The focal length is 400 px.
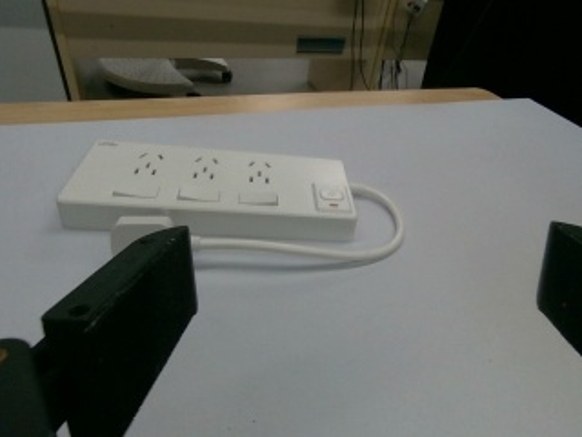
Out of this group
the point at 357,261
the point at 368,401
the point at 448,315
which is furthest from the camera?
the point at 357,261

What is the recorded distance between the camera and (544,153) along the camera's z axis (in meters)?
0.494

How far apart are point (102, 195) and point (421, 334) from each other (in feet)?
0.783

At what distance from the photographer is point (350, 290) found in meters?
0.278

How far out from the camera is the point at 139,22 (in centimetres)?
130.2

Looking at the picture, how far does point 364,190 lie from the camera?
14.15 inches

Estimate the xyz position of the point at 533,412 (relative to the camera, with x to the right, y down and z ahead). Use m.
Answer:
(0.142, 0.114, 0.218)

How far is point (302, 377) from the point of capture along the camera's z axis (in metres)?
0.224

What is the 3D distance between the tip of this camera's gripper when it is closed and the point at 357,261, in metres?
0.193

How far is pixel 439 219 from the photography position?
13.97 inches

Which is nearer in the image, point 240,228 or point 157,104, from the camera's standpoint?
point 240,228

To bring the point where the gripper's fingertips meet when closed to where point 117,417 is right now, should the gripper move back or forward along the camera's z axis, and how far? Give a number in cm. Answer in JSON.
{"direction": "back", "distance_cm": 4.2}

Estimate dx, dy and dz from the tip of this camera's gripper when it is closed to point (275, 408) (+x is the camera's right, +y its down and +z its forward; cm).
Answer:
(-2.8, 9.3, 9.7)

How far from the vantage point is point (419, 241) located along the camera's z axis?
0.327 metres

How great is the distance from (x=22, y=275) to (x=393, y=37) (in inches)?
66.66

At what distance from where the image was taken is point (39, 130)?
0.391 metres

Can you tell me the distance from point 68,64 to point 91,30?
13.6 centimetres

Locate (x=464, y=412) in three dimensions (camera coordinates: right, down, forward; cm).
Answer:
(9.9, 11.0, 21.5)

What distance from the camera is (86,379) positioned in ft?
0.209

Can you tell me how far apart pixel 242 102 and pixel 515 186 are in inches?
14.12

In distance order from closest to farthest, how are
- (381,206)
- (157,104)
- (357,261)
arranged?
1. (357,261)
2. (381,206)
3. (157,104)

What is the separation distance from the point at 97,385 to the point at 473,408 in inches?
8.66

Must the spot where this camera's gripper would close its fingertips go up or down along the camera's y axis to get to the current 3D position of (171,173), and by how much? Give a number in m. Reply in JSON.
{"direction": "up", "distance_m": 0.043}

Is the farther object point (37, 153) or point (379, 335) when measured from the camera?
point (37, 153)

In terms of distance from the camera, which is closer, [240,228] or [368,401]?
[368,401]

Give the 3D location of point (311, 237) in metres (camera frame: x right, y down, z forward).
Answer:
(0.017, 0.015, 0.311)

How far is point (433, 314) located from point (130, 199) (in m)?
0.229
